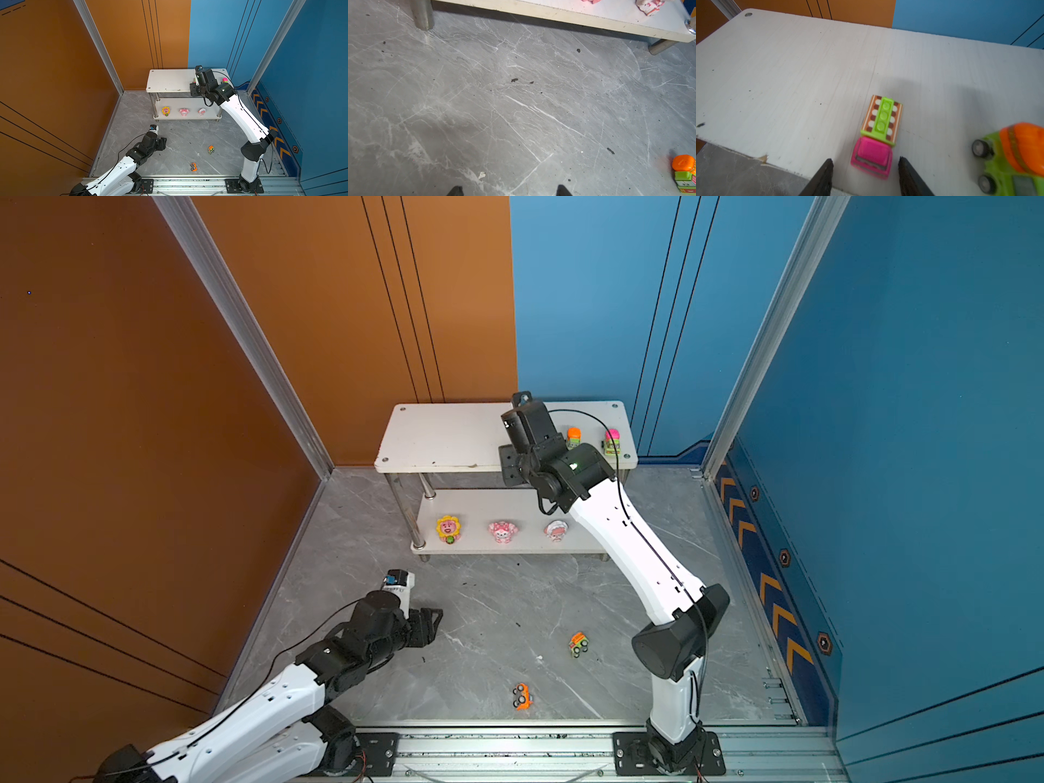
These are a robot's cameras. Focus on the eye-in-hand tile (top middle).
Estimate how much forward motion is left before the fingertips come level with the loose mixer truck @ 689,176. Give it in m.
0.100
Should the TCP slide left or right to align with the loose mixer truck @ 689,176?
right
